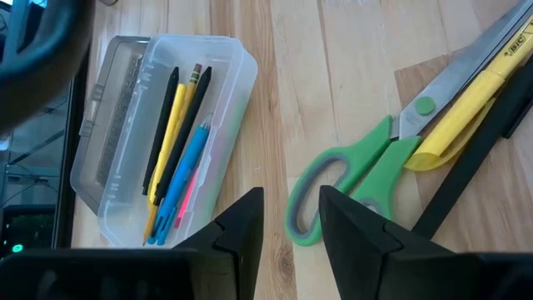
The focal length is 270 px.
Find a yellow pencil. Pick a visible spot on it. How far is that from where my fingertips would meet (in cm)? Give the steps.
Where the fingertips would meet: at (293, 200), depth ≈ 11.0 cm
Yellow pencil: at (169, 138), depth ≈ 28.1 cm
Forward = object depth - fingertip depth = 28.1 - 11.0 = 17.1 cm
Right of the fingertips ≈ -11.3 cm
Down from the fingertips ≈ -3.4 cm
Distance = √(forward² + right² + down²) = √(17.1² + (-11.3)² + (-3.4)²) = 20.8 cm
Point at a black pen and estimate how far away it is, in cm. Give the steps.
Location: (175, 75)
Opposite edges: (144, 194), (177, 67)
Apparent span = √((177 - 144)² + (194 - 67)²) = 131 px
Real span ≈ 14.4 cm
Depth = focal length × real span / apparent span = 270 × 14.4 / 131 = 29.7 cm
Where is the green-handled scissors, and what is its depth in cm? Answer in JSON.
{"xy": [376, 148], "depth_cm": 16.4}
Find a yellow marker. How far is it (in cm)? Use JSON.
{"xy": [426, 159], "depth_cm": 14.6}
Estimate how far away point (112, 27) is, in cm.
45.4
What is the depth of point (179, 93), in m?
0.280
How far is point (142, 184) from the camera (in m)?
0.302
